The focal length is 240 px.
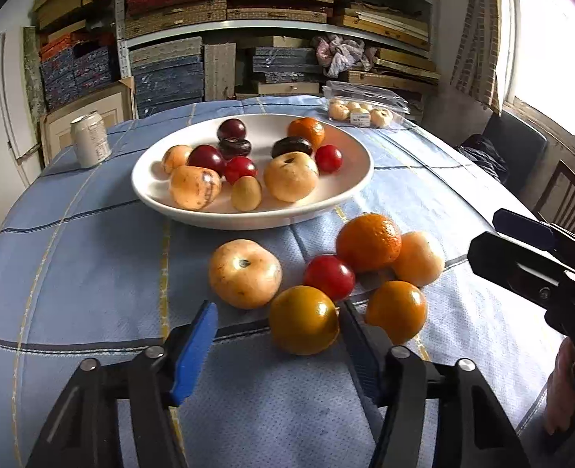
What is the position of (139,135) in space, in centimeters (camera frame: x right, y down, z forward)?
(-29.0, -19.8, 38.8)

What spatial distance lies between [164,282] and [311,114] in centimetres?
44.0

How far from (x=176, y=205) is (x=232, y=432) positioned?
18.1cm

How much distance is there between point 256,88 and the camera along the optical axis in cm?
117.1

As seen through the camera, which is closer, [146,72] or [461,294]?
[461,294]

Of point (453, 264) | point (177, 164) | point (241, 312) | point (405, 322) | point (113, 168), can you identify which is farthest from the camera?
point (113, 168)

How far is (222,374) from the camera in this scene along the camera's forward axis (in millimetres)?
115

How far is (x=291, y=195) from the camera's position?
19.7cm

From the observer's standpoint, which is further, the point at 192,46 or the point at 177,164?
the point at 192,46

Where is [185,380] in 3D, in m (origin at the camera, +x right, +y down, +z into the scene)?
(-0.034, 0.049, 0.065)

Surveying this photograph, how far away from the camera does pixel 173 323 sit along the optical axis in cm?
13.5

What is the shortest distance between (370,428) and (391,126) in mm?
526

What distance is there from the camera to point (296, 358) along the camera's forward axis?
0.126 m

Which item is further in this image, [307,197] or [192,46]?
[192,46]

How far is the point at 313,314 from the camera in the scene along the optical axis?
11.2 centimetres

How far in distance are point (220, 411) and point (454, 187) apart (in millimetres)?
372

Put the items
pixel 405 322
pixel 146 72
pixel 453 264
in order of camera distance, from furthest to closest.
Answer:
1. pixel 146 72
2. pixel 453 264
3. pixel 405 322

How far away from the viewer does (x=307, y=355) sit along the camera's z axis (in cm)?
11.6

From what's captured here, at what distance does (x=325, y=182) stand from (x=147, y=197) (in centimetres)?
17.0

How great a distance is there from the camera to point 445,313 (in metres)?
0.148

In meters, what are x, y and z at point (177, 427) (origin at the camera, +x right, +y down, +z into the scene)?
(-0.058, 0.103, 0.088)

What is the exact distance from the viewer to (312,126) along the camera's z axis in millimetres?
273

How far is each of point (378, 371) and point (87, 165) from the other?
0.455 metres
